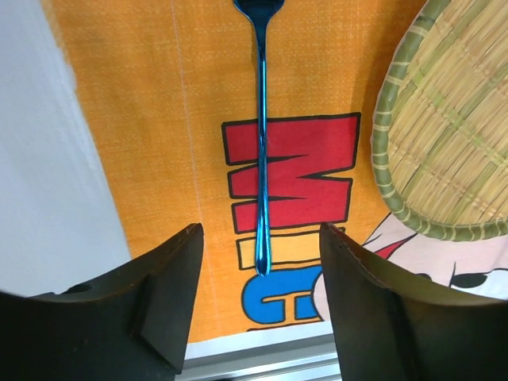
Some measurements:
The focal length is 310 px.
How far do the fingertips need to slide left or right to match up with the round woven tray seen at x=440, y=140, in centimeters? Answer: Right by 10.3 centimeters.
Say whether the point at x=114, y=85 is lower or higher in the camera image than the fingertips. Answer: Higher.
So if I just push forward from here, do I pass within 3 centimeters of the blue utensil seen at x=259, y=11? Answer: No.
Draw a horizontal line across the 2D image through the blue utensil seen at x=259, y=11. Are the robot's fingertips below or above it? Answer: Below.
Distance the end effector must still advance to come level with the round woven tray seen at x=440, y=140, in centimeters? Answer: 5.5 centimeters.
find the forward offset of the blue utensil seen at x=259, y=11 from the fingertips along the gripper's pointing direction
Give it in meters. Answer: 0.066 meters.
